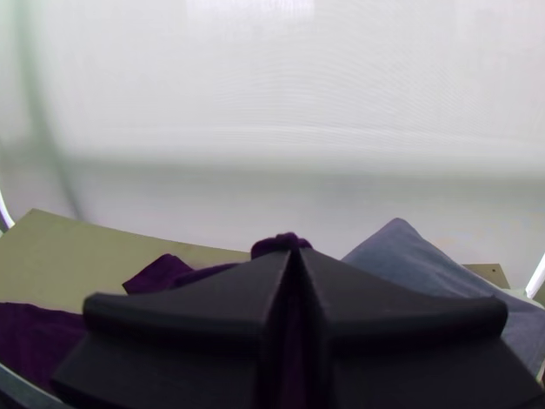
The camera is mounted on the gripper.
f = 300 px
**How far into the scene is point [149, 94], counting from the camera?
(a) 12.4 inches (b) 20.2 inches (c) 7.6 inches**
b

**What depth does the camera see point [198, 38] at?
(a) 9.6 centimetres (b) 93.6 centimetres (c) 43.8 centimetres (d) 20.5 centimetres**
c

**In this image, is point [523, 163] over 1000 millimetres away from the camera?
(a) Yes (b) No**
b

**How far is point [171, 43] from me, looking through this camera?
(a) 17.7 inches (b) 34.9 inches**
a

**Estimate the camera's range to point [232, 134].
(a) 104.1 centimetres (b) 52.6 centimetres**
b

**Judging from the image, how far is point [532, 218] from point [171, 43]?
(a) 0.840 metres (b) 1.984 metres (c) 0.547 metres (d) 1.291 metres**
a

